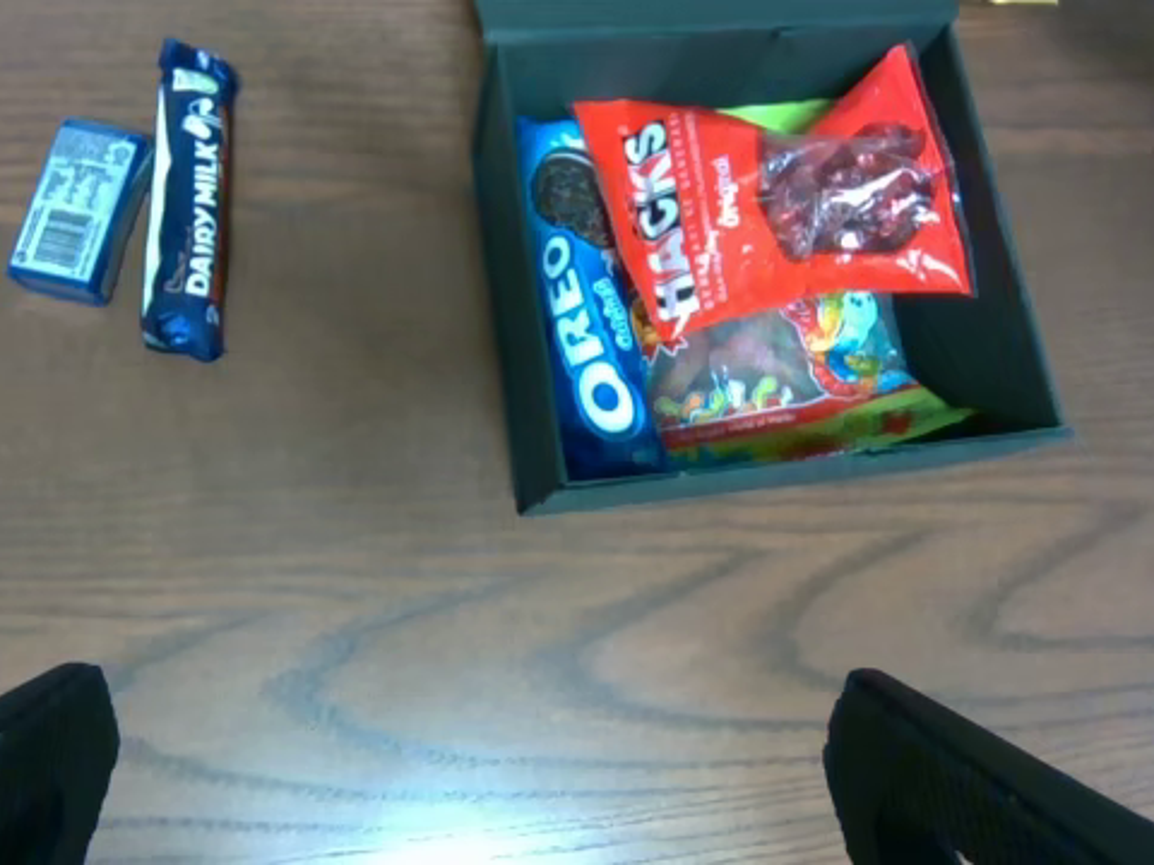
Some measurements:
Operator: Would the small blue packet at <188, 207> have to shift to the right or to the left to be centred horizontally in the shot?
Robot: Right.
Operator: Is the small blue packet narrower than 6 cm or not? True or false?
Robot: True.
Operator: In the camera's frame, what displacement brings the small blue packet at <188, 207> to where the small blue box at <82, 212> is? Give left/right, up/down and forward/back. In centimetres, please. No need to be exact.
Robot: 5 cm to the left; 0 cm down; 0 cm back.
